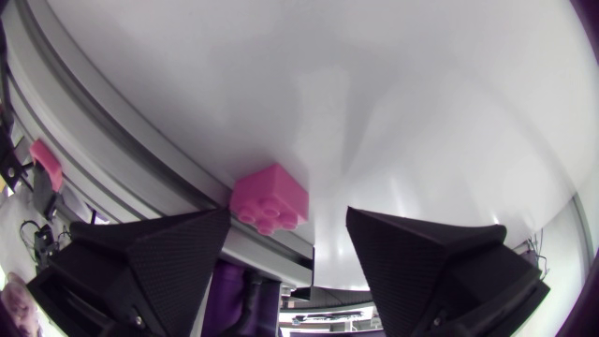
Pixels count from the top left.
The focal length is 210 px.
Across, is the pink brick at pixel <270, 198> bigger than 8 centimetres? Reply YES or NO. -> NO
